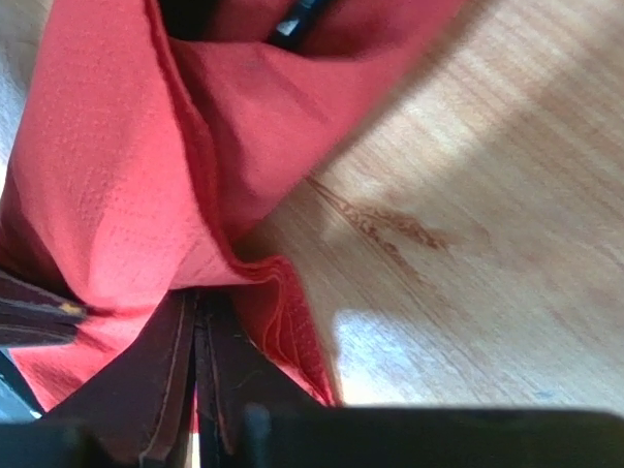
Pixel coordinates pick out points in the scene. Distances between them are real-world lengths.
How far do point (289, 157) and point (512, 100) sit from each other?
31 mm

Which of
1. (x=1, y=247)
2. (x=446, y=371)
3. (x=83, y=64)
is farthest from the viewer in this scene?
(x=1, y=247)

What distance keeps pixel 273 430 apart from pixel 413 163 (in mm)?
69

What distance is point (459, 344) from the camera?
0.118m

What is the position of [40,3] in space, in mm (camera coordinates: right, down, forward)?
(-52, -44, 120)

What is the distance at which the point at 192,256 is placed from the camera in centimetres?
11.5

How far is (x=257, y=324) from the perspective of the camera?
0.128 metres

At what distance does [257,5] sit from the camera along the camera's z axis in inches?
3.62

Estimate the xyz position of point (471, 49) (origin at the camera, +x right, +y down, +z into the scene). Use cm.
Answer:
(1.9, -2.2, 8.5)

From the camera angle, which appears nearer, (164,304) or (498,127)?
(498,127)

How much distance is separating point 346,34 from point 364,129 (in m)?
0.016

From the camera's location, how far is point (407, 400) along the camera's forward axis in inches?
5.31

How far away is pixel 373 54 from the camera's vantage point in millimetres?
87

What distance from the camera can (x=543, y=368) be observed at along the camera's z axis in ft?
0.364

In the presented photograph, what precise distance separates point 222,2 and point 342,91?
2.2 centimetres

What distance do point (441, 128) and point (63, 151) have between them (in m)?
0.067

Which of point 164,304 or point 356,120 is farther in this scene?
point 164,304

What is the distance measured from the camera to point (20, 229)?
0.146m

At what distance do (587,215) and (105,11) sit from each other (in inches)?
2.82

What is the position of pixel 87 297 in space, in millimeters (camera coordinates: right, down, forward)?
(-53, 15, 151)

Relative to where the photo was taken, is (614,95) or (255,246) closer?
(614,95)

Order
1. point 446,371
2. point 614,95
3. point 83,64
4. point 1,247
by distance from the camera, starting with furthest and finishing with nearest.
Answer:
1. point 1,247
2. point 446,371
3. point 83,64
4. point 614,95

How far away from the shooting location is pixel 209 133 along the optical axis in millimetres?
100
